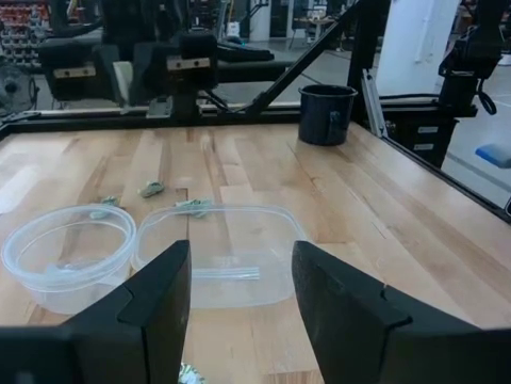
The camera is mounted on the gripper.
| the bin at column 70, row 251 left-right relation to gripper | left |
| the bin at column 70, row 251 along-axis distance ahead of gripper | 26 cm |
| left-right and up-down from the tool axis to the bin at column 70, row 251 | left 18 cm, down 14 cm |
